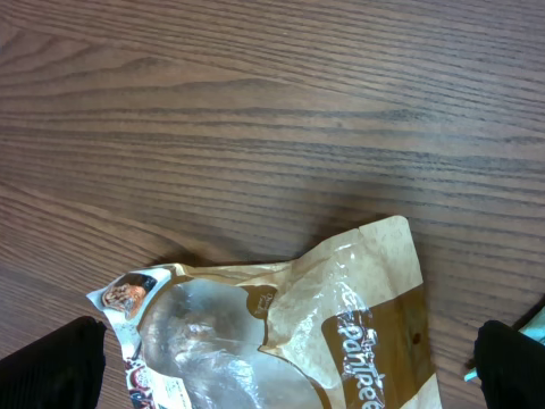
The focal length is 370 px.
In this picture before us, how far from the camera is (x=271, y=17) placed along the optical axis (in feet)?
0.787

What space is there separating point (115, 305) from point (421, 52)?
0.824 ft

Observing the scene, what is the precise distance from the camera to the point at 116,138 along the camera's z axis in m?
0.281

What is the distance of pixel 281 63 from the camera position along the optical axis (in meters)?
0.241

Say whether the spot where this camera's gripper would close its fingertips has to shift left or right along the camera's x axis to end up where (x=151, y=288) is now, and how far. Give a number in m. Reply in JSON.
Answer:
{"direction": "left", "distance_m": 0.085}

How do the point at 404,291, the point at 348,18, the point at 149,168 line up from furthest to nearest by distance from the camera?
the point at 149,168, the point at 348,18, the point at 404,291

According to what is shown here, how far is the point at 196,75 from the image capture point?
259 mm

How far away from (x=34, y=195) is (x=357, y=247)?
26.1 centimetres

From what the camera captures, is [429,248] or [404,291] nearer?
[404,291]

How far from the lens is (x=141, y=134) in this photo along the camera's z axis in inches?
10.84

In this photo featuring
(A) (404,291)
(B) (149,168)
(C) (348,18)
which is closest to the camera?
(A) (404,291)

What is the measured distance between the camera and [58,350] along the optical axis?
0.080 metres

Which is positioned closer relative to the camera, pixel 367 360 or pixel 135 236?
pixel 367 360

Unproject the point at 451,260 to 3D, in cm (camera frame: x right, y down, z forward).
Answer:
(11.3, 3.5, 22.3)

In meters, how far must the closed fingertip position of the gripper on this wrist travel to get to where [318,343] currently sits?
0.127

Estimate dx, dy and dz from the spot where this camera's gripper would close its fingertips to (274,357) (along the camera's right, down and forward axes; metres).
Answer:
(-0.006, 0.055, 0.122)

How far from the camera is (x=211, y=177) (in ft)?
0.863

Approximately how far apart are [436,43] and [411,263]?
0.132 metres

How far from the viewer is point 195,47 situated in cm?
25.7

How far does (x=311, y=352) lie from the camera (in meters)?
0.214

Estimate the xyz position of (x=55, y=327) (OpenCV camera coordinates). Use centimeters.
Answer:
(-17.9, 10.2, 31.7)

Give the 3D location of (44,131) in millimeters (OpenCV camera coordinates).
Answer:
(-177, -57, 299)

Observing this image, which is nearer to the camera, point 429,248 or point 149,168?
point 429,248

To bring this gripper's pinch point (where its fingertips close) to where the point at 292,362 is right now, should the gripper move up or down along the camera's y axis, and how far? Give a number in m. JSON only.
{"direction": "down", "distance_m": 0.059}

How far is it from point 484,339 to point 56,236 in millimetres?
314

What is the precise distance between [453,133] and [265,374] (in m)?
0.181

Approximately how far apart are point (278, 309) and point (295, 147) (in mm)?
104
